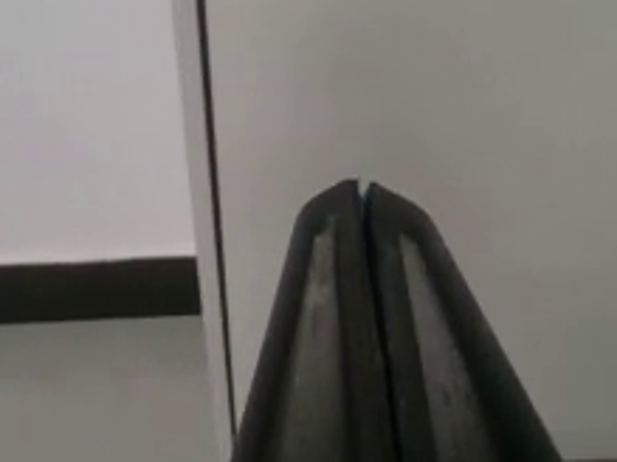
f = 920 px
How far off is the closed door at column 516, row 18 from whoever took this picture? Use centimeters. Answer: approx. 33.8 centimeters
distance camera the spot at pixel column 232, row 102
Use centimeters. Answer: approx. 35.1 centimeters
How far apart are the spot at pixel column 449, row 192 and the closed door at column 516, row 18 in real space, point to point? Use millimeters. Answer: approx. 83 millimeters
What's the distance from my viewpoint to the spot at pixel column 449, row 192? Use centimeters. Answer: approx. 39.1 centimeters
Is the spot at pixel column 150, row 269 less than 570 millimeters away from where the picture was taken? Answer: no
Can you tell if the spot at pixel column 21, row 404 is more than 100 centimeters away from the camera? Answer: no
